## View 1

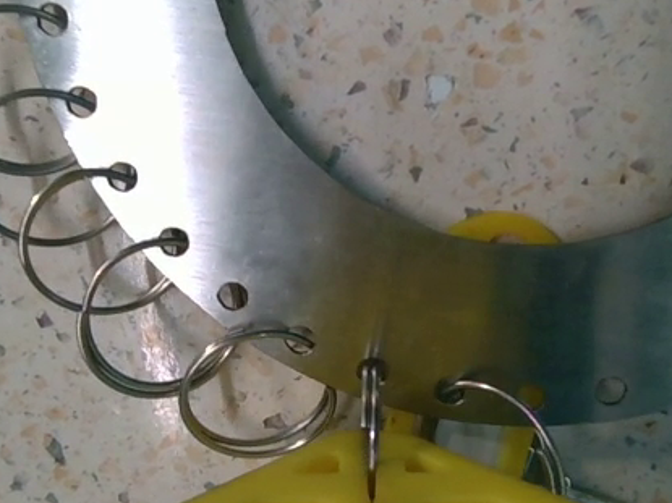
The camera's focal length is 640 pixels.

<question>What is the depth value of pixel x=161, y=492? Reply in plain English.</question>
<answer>Pixel x=161, y=492 lies at roughly 0.11 meters from the camera.</answer>
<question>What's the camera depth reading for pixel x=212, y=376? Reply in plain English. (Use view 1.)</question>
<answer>The depth of pixel x=212, y=376 is 0.10 meters.</answer>
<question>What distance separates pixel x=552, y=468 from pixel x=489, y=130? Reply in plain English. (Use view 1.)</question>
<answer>The direct distance between pixel x=552, y=468 and pixel x=489, y=130 works out to 0.05 meters.</answer>
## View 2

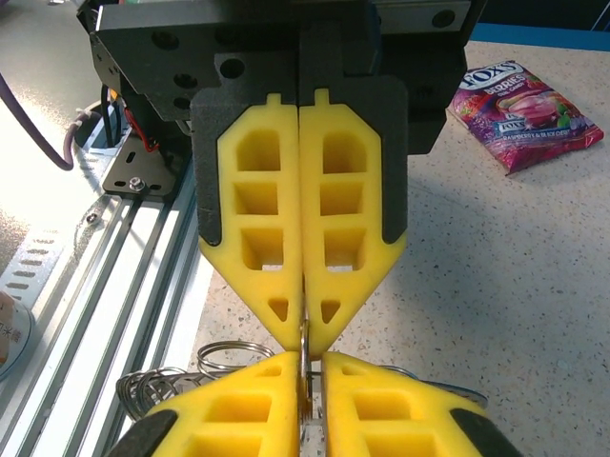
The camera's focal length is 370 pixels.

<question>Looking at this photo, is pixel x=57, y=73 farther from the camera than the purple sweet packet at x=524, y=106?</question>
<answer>Yes.</answer>
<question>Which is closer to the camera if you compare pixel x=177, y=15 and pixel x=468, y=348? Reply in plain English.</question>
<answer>Of pixel x=177, y=15 and pixel x=468, y=348, the camera is closer to pixel x=177, y=15.</answer>
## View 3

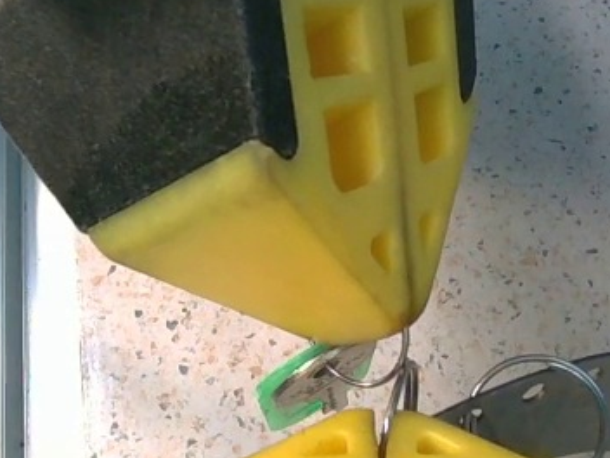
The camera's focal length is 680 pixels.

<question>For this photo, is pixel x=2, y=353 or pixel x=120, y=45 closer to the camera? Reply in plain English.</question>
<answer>Depth-wise, of pixel x=2, y=353 and pixel x=120, y=45, the nearer is pixel x=120, y=45.</answer>
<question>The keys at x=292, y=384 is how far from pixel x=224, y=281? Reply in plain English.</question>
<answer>Taking depth into account, pixel x=224, y=281 and the keys at x=292, y=384 are 0.03 meters apart.</answer>
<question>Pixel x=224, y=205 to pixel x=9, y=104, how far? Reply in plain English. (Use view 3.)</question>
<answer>The direct distance between pixel x=224, y=205 and pixel x=9, y=104 works out to 0.04 meters.</answer>
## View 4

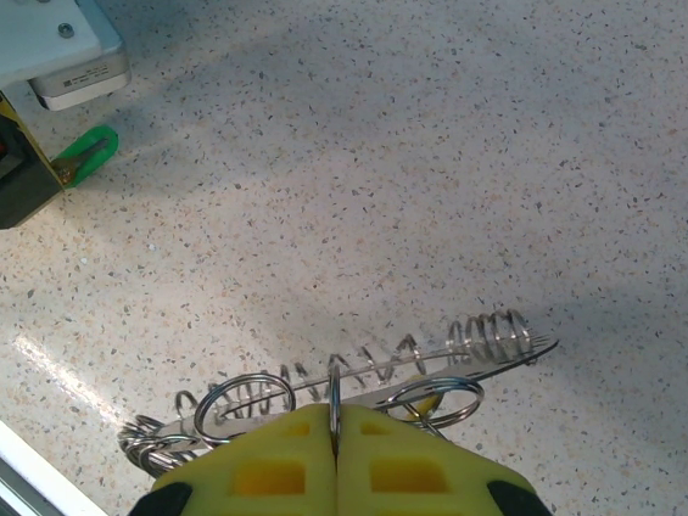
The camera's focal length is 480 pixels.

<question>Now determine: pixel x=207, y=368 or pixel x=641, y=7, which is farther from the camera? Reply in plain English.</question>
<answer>Between pixel x=207, y=368 and pixel x=641, y=7, the one lying at greater depth is pixel x=641, y=7.</answer>
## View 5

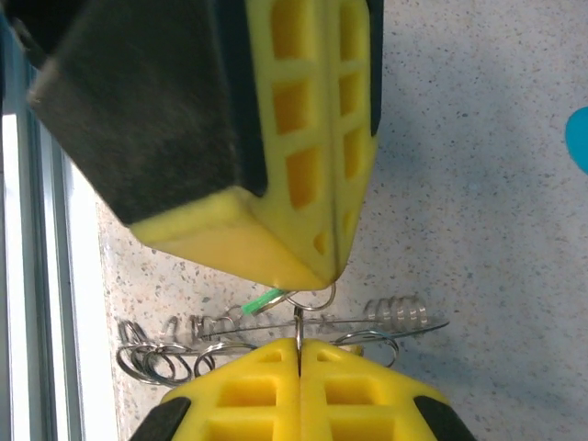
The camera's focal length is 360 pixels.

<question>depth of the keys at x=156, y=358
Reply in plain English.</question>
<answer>Seen from the camera, the keys at x=156, y=358 lies at a depth of 0.22 meters.</answer>
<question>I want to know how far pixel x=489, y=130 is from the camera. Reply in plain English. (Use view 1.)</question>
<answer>The distance between the lens and pixel x=489, y=130 is 0.09 meters.</answer>
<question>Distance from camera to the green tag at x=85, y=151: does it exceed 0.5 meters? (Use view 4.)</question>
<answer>No.</answer>
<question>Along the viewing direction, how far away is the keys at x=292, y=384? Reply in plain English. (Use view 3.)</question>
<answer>Along the camera's viewing axis, the keys at x=292, y=384 is 0.11 meters out.</answer>
